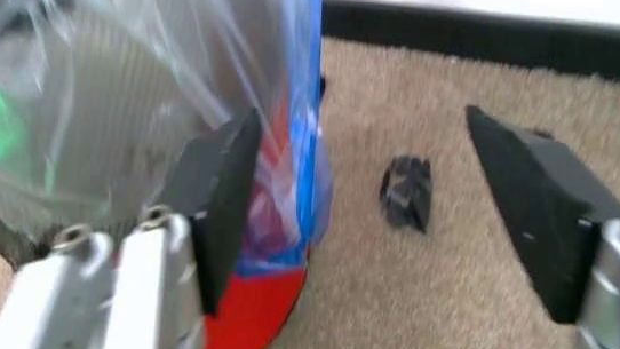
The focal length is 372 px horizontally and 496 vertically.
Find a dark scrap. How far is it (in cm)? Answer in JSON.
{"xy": [407, 190], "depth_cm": 37.0}
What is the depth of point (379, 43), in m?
0.524
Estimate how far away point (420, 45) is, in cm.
49.4
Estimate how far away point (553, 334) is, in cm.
27.4
